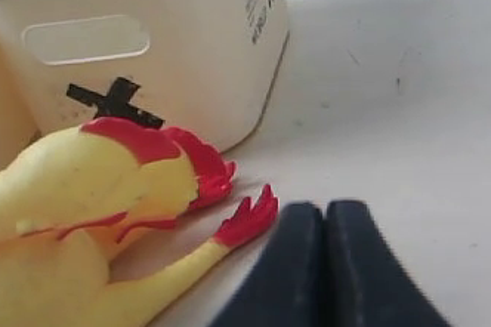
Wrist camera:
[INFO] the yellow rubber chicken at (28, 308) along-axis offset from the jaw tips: 175 mm
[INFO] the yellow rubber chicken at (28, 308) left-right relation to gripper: Left
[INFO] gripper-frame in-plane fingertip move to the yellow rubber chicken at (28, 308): Left by 133 mm / down by 152 mm
